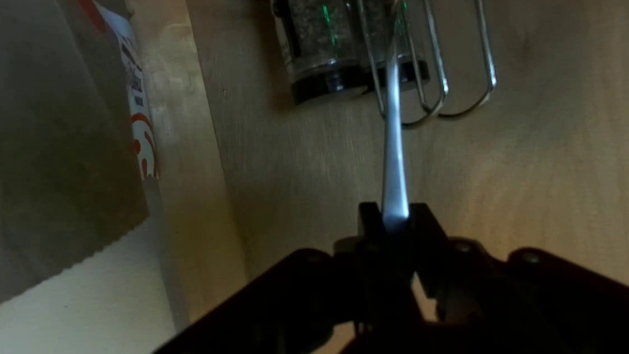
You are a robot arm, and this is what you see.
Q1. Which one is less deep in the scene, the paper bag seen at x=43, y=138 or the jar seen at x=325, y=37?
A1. the paper bag

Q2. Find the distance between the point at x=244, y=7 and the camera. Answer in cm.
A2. roughly 28.2 cm

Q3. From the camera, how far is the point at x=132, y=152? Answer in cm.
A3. roughly 15.6 cm

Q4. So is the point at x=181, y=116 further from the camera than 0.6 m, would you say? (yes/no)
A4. no

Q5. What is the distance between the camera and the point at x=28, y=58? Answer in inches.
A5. roughly 4.8 in

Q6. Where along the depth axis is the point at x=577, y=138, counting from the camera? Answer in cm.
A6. roughly 40.3 cm

